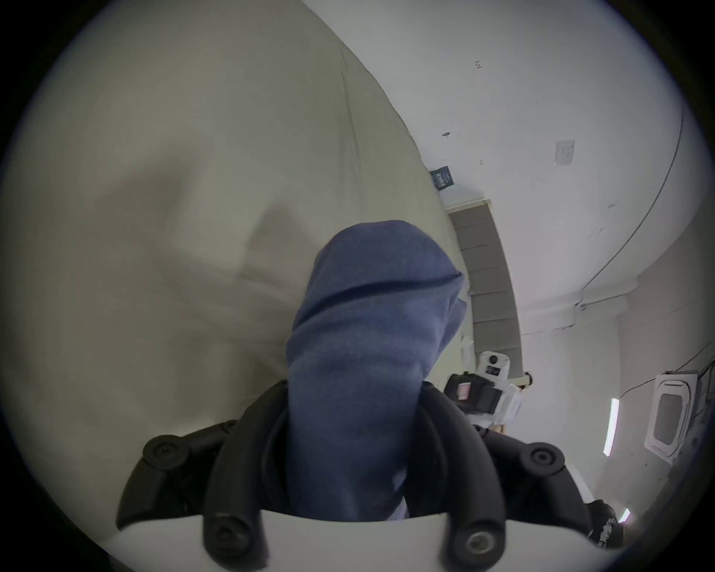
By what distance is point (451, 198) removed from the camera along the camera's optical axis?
1322 millimetres

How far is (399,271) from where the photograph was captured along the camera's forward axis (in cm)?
8.5

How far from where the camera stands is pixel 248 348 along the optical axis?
4.14 inches

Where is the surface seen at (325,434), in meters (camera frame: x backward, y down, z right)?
(-0.063, 0.053, -0.012)

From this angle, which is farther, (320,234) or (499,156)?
(499,156)

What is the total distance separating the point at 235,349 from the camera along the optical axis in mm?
99

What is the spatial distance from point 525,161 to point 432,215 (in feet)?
3.181

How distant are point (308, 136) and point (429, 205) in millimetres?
630

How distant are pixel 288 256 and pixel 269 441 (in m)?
0.116

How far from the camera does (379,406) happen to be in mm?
68

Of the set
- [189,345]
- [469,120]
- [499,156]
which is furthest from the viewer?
[499,156]

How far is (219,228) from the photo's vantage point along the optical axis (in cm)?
10.0

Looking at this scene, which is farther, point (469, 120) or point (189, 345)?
point (469, 120)

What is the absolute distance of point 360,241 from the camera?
0.089 metres

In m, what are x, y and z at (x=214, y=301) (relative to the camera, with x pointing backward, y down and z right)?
(-0.093, 0.007, -0.075)

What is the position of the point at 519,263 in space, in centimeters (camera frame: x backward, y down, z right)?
(-208.0, -28.1, 196.0)

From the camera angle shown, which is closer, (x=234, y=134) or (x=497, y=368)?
(x=234, y=134)

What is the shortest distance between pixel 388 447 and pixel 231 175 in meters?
0.165

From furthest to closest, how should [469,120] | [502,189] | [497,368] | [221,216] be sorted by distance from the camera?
1. [502,189]
2. [469,120]
3. [497,368]
4. [221,216]

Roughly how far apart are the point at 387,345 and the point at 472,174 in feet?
4.740

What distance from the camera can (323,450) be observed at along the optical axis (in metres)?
0.061

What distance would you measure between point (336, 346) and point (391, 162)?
44.3 centimetres

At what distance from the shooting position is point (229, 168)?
0.104 metres
